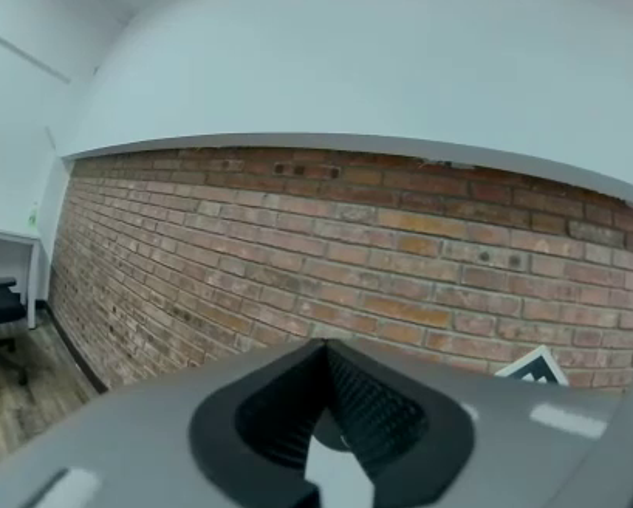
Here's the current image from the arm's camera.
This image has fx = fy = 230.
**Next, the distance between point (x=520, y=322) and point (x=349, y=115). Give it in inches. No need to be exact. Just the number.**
27

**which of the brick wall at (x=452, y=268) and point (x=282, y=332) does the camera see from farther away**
point (x=282, y=332)

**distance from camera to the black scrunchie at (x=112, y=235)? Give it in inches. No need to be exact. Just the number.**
no black scrunchie in view

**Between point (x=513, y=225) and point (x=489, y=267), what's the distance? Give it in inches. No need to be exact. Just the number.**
5

